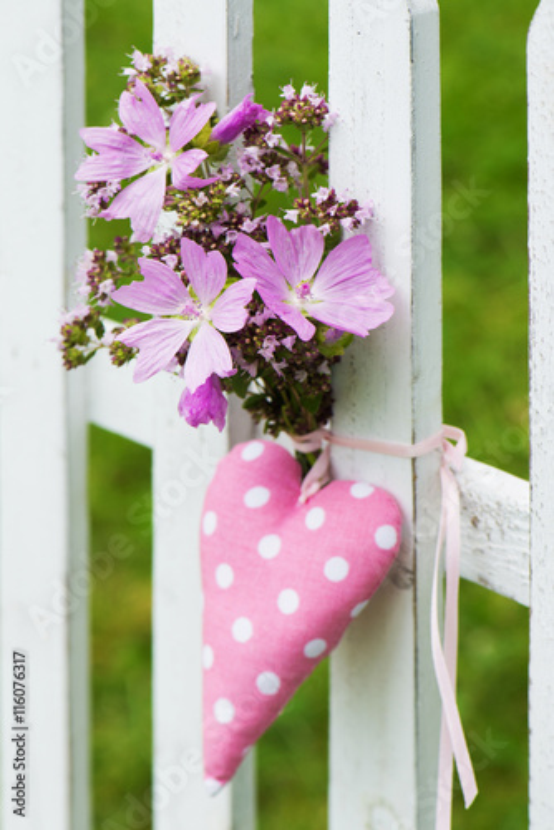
Roughly how far is the bouquet of flowers @ (224, 251) from the point at (403, 224) in the actual scene? Roughly is fine. Answer in a sentence.
The distance from the bouquet of flowers @ (224, 251) to the point at (403, 224) is 7 centimeters.
Roughly how far is the flower petal @ (350, 316) from the fabric heart @ (277, 588) in the actual scene? Roughly is fine. Answer in a sentence.
The distance from the flower petal @ (350, 316) to the fabric heart @ (277, 588) is 13 centimeters.
Roughly how far is the purple flower bud @ (238, 120) from the pink mallow flower @ (145, 156) in the actual scene? Roughly is fine. Answer in a sentence.
The distance from the purple flower bud @ (238, 120) to the pink mallow flower @ (145, 156) is 4 centimeters.
Roughly how far is the point at (7, 160) from the point at (543, 510) in the actual scene? Roughly is fine. Answer in a sentence.
The distance from the point at (7, 160) to the point at (543, 510) is 38 centimeters.
Could you check if the flower petal @ (350, 316) is closer to the camera than 100 centimeters?
Yes
What's the depth to the pink mallow flower @ (145, 156)? Roughly is fine. Answer in a sentence.
The camera sees the pink mallow flower @ (145, 156) at a depth of 78 centimeters.
